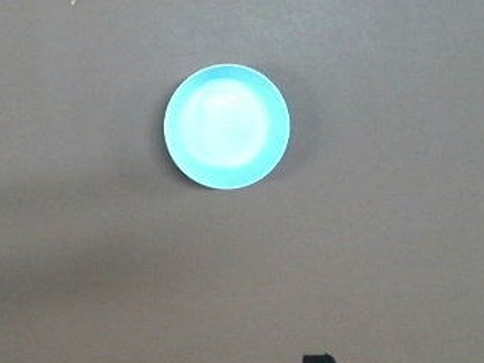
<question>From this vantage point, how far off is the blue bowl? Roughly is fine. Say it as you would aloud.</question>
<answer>fifty-nine centimetres</answer>
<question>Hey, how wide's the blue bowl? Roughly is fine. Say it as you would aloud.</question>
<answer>twelve centimetres</answer>
